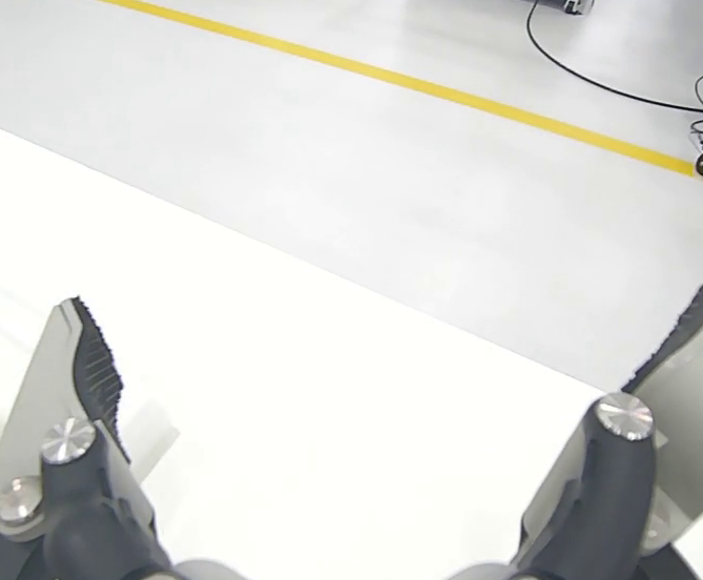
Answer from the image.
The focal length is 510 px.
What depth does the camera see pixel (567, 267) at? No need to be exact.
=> approximately 128 cm
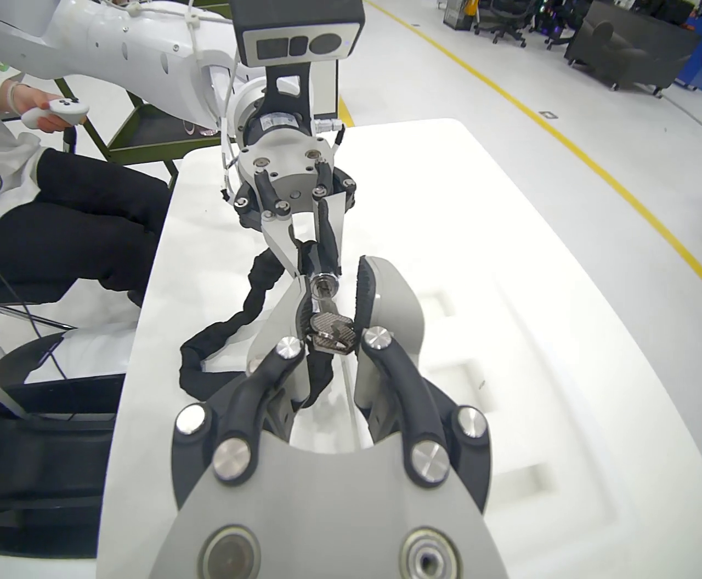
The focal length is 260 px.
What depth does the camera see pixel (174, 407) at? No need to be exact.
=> approximately 27 cm
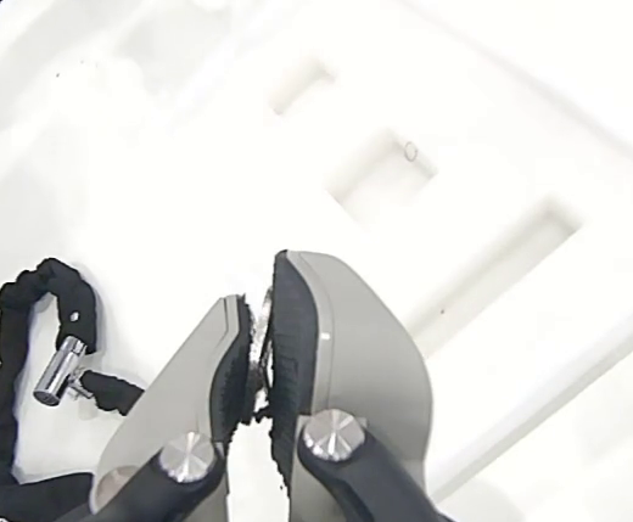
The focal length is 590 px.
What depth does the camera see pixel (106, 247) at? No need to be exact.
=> approximately 45 cm
